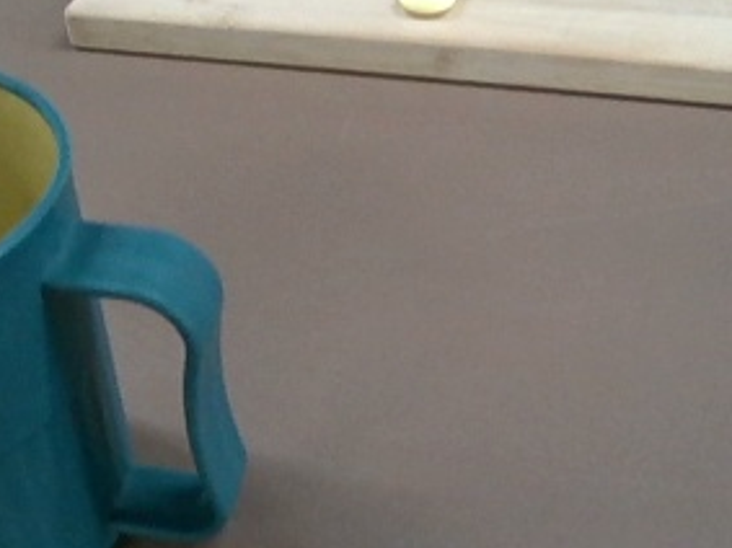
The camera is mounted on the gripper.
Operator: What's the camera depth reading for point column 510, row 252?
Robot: 0.308 m
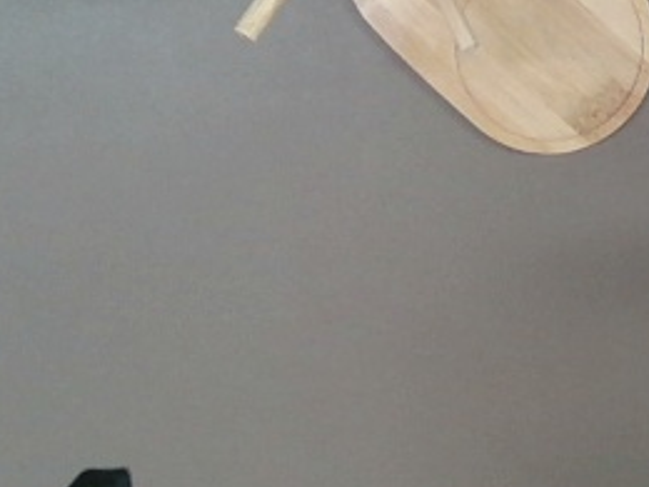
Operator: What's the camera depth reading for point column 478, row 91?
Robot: 0.608 m
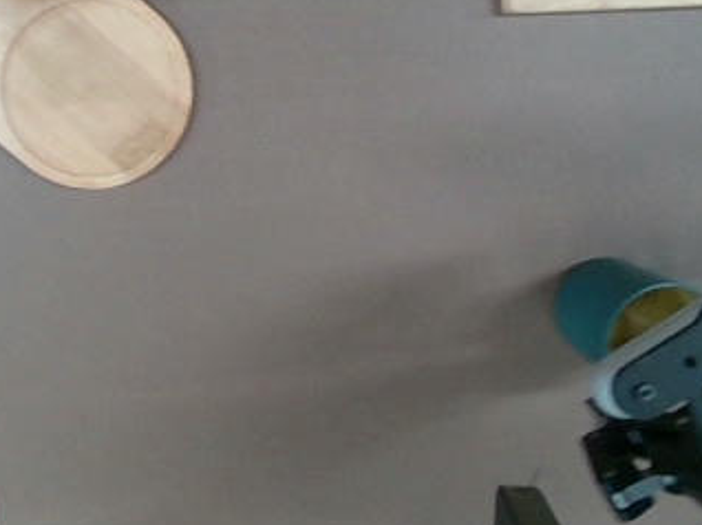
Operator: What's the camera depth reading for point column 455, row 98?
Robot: 0.613 m
